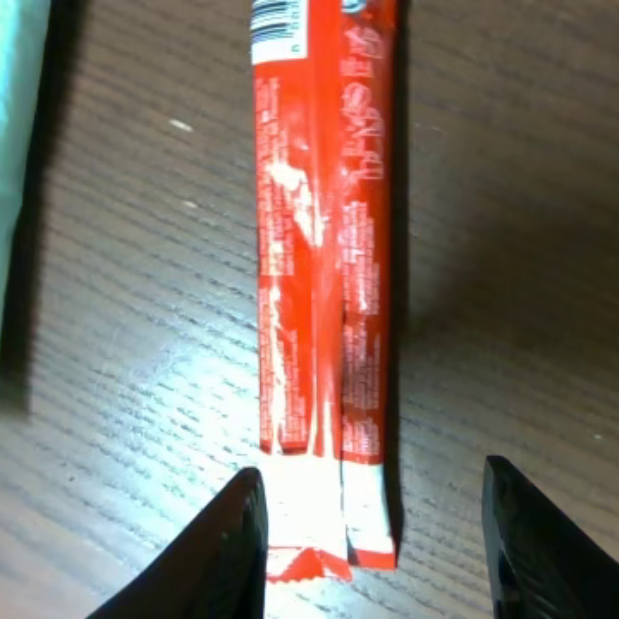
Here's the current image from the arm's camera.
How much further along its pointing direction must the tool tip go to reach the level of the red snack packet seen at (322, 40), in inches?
about 2in
